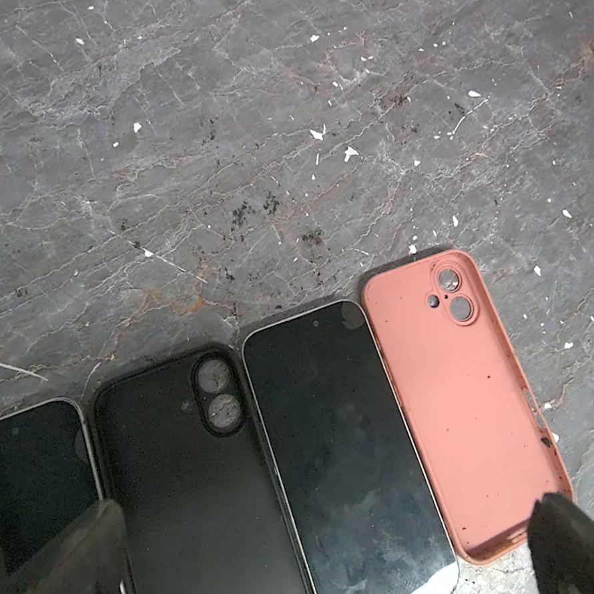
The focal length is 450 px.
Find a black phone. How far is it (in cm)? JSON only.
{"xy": [360, 497], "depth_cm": 23.0}
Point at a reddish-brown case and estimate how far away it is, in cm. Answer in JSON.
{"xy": [480, 430], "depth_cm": 25.3}
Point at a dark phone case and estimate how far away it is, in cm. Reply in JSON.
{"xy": [217, 569], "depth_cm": 21.0}
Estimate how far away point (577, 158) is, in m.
0.330
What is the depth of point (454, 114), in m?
0.322
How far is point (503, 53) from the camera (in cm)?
35.0
